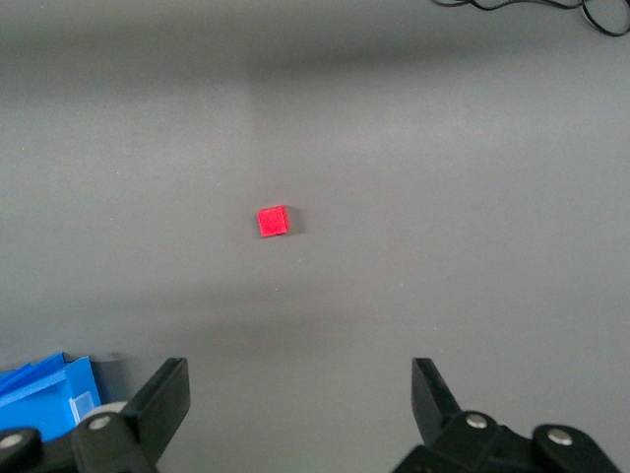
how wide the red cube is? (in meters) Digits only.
0.046
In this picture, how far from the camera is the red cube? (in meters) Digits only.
0.568
